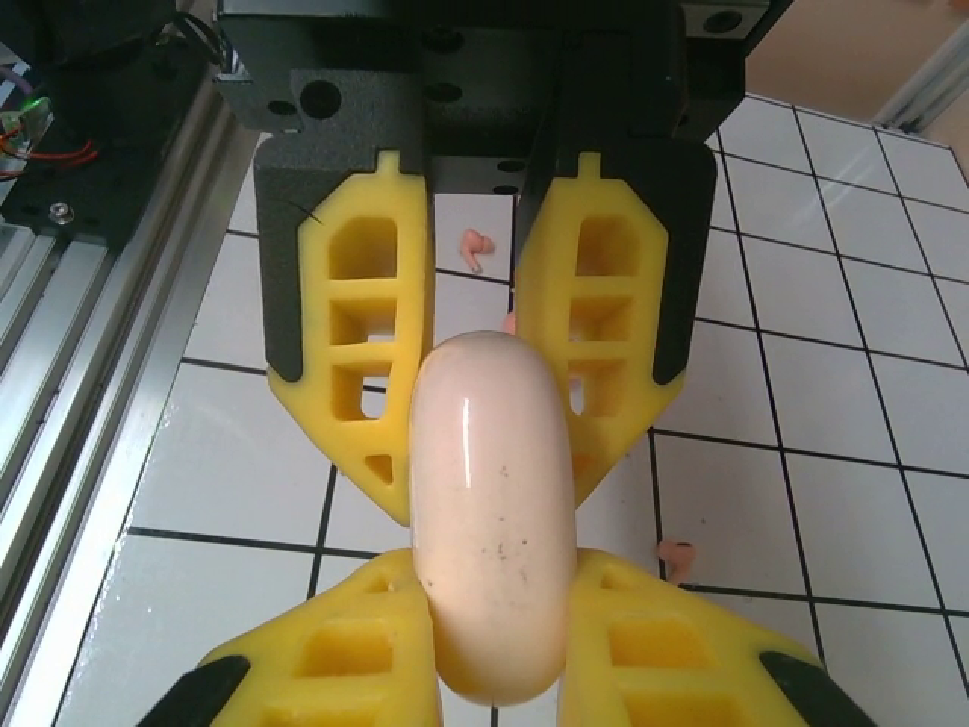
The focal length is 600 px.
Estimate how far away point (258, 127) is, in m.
0.121
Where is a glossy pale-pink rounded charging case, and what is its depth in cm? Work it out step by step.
Location: (492, 546)
Opposite edges: (410, 522), (574, 513)
Span in the image = √((574 - 410)² + (522 - 513)²) = 164 px
True span ≈ 2.2 cm
Distance from the camera = focal length × true span / span in the image = 600 × 2.2 / 164 = 8.0 cm
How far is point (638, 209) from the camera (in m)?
0.094
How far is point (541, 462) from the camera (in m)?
0.078
